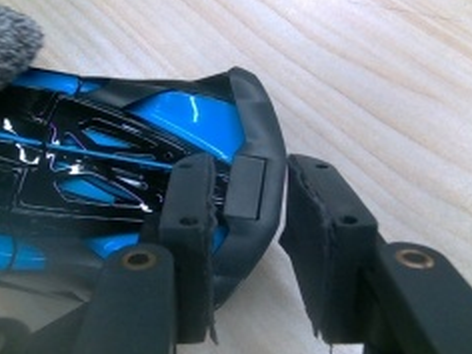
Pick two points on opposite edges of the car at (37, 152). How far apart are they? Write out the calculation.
Actual span ≈ 5.5 cm
Opposite edges: (31, 289), (41, 71)
Apparent span = √((41 − 31)² + (289 − 71)²) = 218 px
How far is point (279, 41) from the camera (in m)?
0.173
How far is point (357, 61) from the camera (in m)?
0.168
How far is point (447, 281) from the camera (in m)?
0.063
